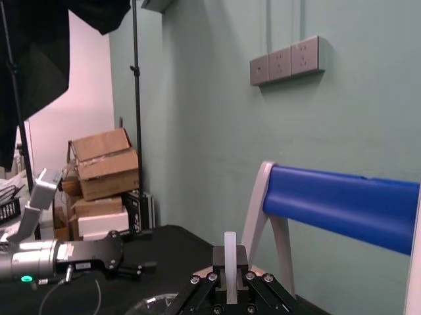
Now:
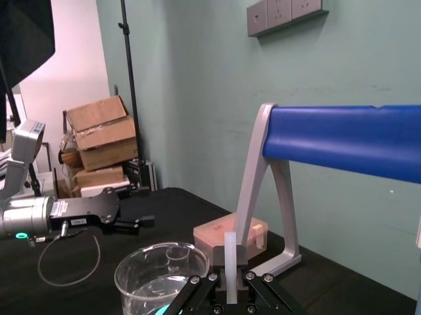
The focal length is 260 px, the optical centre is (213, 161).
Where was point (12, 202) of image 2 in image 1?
[21, 245]
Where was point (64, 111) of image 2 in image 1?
[70, 141]
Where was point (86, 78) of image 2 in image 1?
[93, 109]
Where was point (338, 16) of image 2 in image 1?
[333, 75]
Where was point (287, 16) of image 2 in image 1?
[287, 71]
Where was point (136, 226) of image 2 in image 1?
[139, 272]
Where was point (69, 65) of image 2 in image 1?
[78, 96]
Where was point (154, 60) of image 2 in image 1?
[160, 97]
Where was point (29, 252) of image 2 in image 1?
[26, 291]
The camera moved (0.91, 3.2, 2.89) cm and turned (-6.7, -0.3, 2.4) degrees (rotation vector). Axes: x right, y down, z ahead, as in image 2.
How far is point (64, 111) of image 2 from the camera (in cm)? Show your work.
Match in image 1: (70, 141)
Lens distortion: small
With the camera's turn undone = (70, 141) rotated by (6.7, 0.3, -2.4) degrees = (68, 116)
Shift in y = 116 - 111 = 5 px, too small to triangulate
Depth ≈ 166.9 cm
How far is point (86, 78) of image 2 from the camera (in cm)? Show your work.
Match in image 1: (93, 109)
Lens distortion: small
With the camera's turn undone = (93, 109) rotated by (6.7, 0.3, -2.4) degrees = (88, 82)
Shift in y = 82 - 78 = 4 px, too small to triangulate
Depth ≈ 240.4 cm
